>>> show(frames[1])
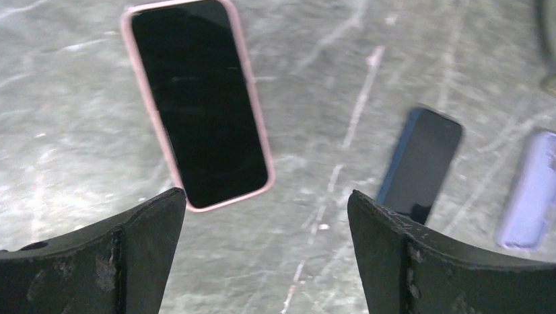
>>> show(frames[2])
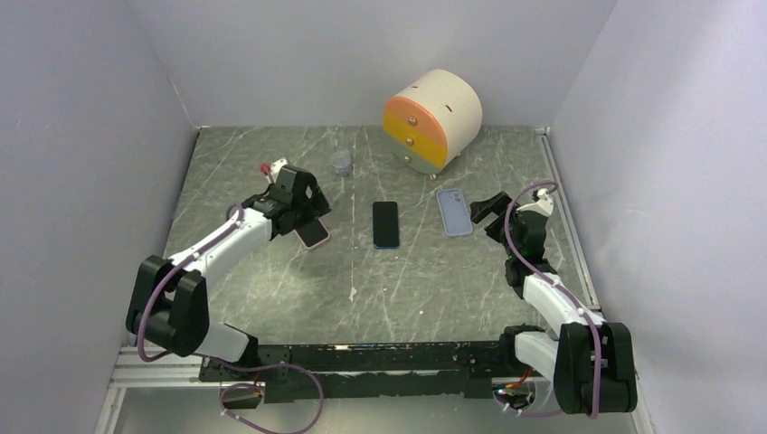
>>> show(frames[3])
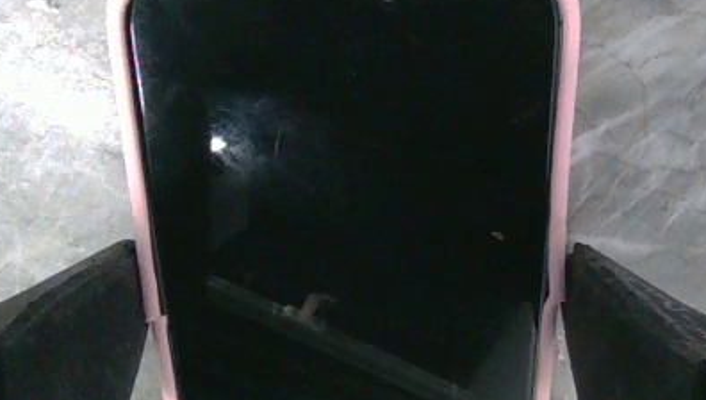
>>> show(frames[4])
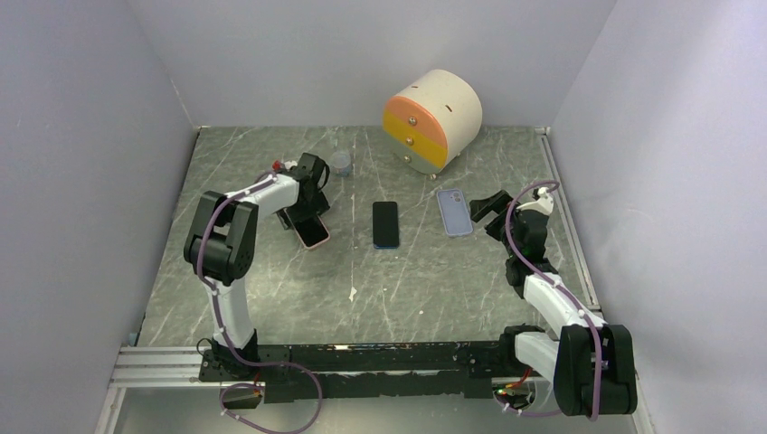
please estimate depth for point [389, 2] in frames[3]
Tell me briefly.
Around 0.125 meters.
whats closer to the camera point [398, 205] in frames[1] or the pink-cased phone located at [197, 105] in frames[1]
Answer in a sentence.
The closer one is the pink-cased phone located at [197, 105] in frames[1].
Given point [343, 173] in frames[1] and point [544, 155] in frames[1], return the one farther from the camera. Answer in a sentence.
Point [544, 155] in frames[1] lies farther out.
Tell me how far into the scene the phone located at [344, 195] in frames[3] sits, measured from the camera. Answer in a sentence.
Its depth is about 0.139 meters.
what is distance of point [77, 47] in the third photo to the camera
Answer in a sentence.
It's roughly 0.137 meters from the lens.
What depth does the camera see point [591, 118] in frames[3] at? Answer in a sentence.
It's roughly 0.138 meters from the lens.
